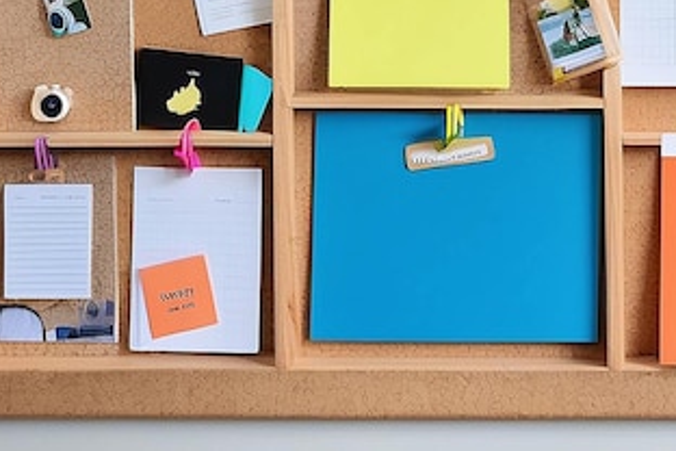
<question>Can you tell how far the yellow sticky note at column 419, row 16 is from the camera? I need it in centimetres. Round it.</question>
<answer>165 centimetres or so.</answer>
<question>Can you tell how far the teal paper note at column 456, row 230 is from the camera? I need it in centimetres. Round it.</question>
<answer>166 centimetres or so.</answer>
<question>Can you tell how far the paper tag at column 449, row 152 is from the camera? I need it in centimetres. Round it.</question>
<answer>165 centimetres or so.</answer>
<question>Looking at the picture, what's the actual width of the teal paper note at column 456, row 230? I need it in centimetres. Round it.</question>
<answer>About 26 centimetres.</answer>
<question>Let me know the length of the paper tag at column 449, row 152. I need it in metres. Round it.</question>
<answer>Around 0.08 metres long.</answer>
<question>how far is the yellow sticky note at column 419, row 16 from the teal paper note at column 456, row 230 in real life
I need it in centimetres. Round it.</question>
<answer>My estimate is 20 centimetres.</answer>
